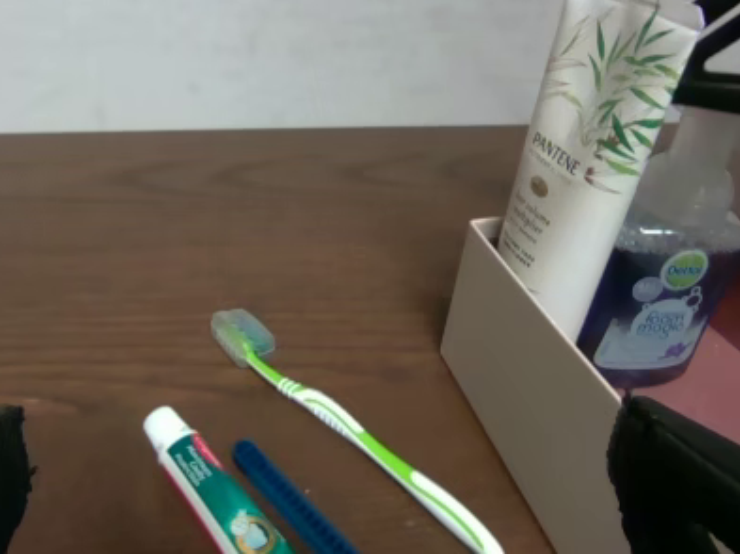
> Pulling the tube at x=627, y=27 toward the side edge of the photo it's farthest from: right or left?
left
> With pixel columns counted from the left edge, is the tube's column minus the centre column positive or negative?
positive
